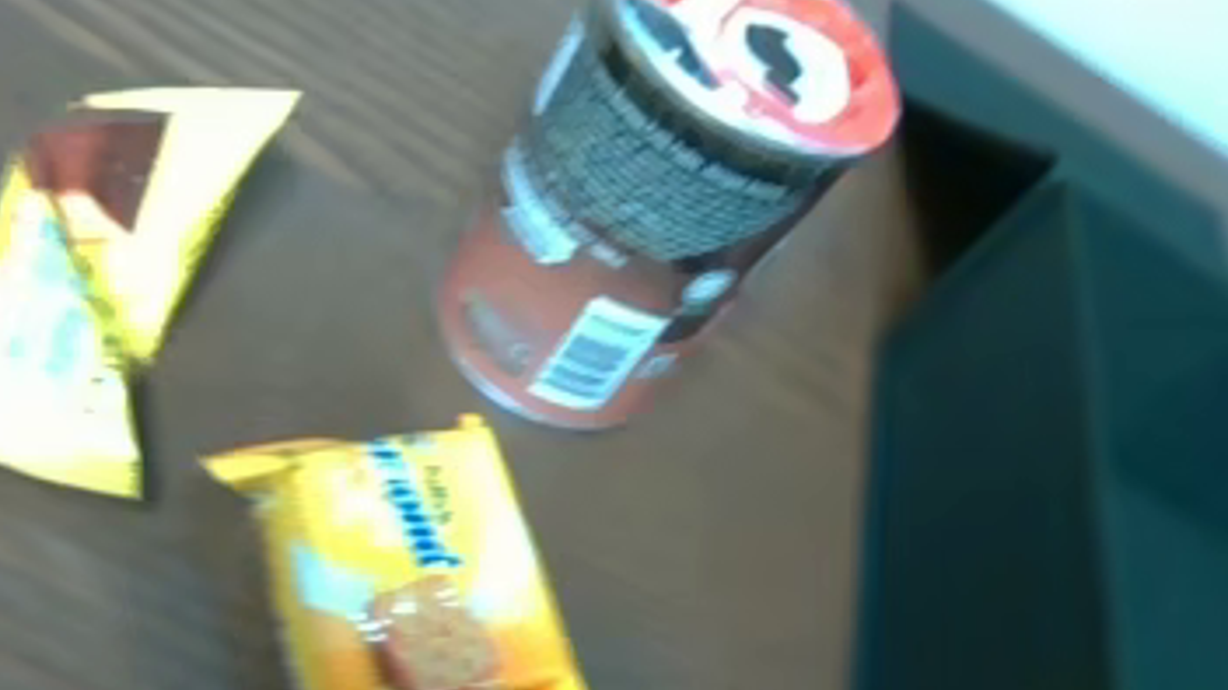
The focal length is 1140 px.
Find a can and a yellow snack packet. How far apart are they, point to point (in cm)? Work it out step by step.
Can: pixel (715, 99), depth ≈ 20.8 cm
Yellow snack packet: pixel (425, 646), depth ≈ 20.9 cm
Gap across the image ≈ 11.3 cm
Depth gap = 20.9 - 20.8 = 0.1 cm
Distance = √(gap across the image² + depth gap²) = √(11.3² + 0.1²) = 11.3 cm
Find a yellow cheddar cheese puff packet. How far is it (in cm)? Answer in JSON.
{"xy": [138, 162], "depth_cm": 23.4}
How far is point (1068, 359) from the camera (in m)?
0.267
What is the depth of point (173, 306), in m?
0.248
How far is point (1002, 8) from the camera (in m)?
0.568
